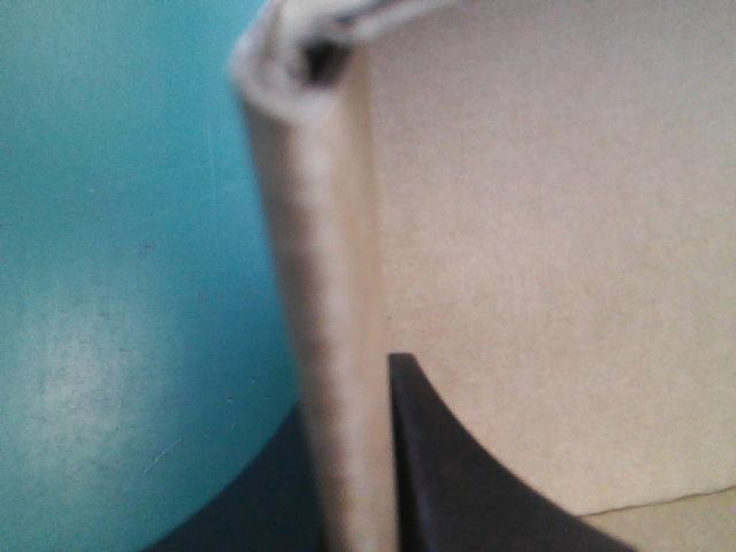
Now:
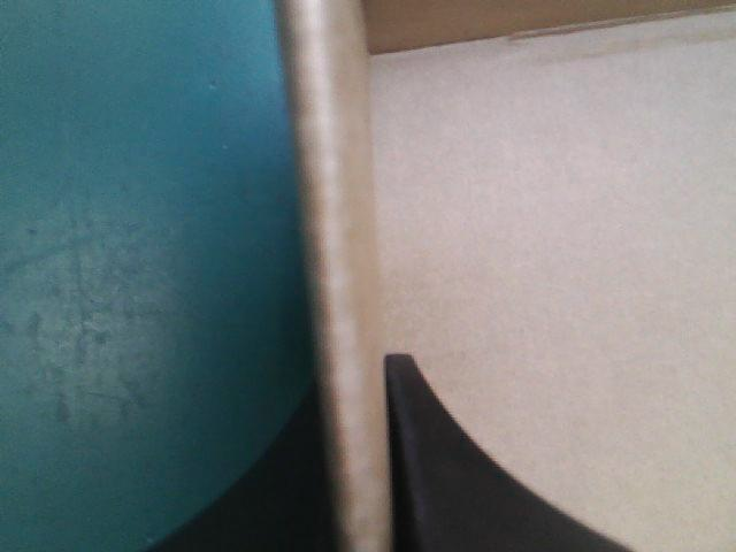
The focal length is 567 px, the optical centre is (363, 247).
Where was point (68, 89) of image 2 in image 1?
[208, 125]
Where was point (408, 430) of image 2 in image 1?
on the gripper
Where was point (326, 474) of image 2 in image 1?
on the gripper
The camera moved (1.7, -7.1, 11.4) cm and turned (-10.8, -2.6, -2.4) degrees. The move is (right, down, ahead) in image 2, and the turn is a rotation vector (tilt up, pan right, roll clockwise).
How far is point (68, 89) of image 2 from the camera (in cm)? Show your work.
In image 1: (208, 125)
Lens distortion: small
Without the rotation = (208, 125) rotated by (10.8, 2.6, 2.4) degrees = (234, 3)
Parallax in x = 234 − 68 = 166 px
Pixels from centre = 234 − 363 = -129 px
Depth = (focal length × move right − pixels from centre × move ahead) ÷ parallax = (567 × 1.7 − (-129) × 11.4) ÷ 166 = (963.9 − (-1470.6)) ÷ 166 = 2434.5 ÷ 166 = 14.7 cm
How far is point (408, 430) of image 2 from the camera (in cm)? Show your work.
In image 1: it moves with the camera, so can't triangulate
Depth ≈ 8.5 cm
